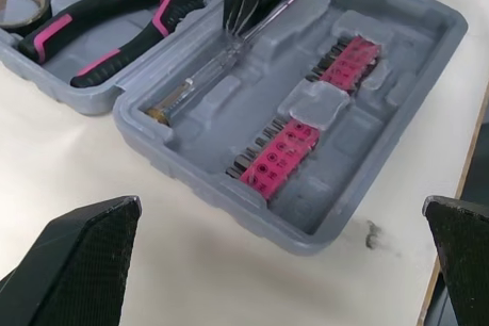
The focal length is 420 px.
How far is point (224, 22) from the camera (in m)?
0.214
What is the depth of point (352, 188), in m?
0.188
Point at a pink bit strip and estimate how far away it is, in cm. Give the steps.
Location: (277, 162)
Opposite edges: (268, 145), (295, 169)
Size in the image = sqrt((295 - 268)**2 + (169 - 145)**2) = 36 px
Physical size ~ 1.7 cm
Distance = focal length * physical size / size in the image = 420 * 1.7 / 36 = 19.8 cm
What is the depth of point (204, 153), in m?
0.201
